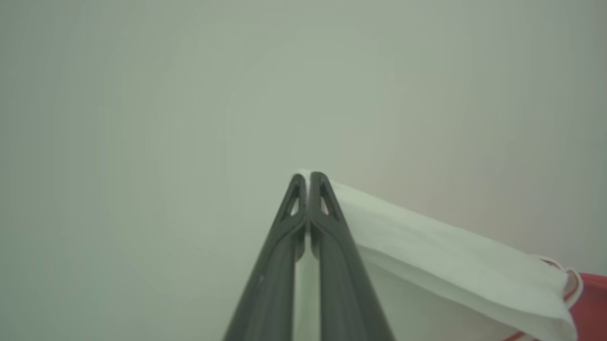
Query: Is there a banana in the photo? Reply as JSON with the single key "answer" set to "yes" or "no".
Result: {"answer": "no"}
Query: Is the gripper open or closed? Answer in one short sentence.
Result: The gripper is closed, with its tips together.
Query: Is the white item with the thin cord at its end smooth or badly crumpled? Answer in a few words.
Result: Mostly smooth
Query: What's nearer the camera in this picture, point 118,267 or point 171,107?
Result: point 118,267
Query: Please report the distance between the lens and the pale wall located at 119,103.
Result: 256 millimetres
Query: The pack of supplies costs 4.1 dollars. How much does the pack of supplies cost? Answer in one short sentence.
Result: The pack of supplies costs 4.1 dollars.
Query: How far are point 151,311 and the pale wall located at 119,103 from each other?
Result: 199 millimetres
